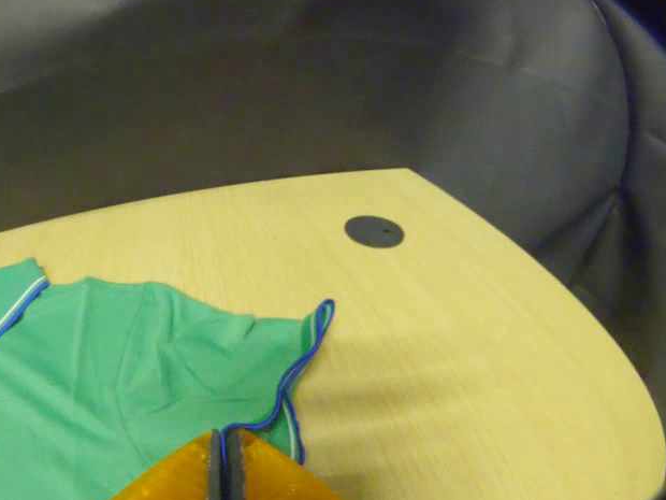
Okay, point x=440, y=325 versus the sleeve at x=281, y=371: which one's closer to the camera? sleeve at x=281, y=371
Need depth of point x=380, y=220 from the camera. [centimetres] 33
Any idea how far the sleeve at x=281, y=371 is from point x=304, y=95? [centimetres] 29
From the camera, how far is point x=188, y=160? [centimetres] 32
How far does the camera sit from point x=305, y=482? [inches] 3
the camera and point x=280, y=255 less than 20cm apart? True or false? false
